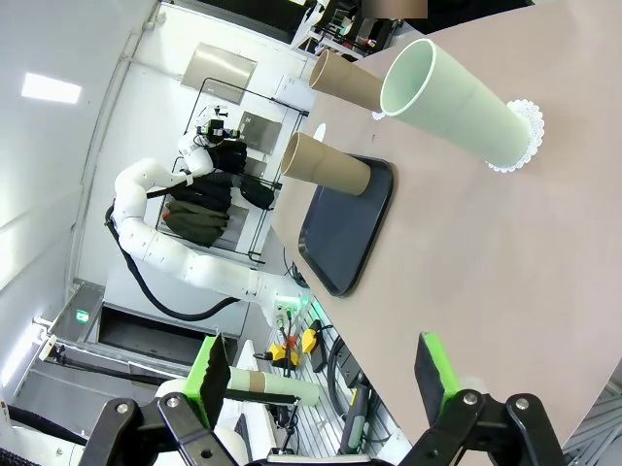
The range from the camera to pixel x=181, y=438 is 0.08 m.
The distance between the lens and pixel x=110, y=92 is 3.41 m.
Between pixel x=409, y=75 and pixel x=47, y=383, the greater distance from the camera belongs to pixel x=47, y=383.
